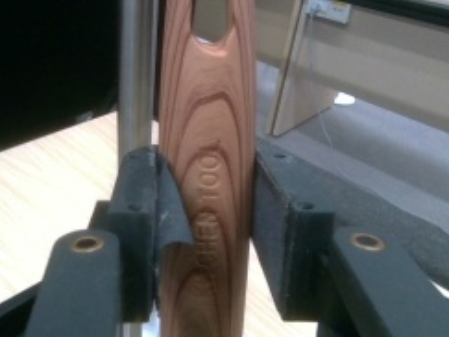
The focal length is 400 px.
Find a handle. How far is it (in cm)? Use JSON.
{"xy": [207, 113], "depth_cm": 9.1}
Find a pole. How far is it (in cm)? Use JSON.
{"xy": [137, 41], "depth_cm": 20.3}
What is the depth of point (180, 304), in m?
0.100
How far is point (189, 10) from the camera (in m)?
0.089
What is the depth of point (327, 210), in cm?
7.5
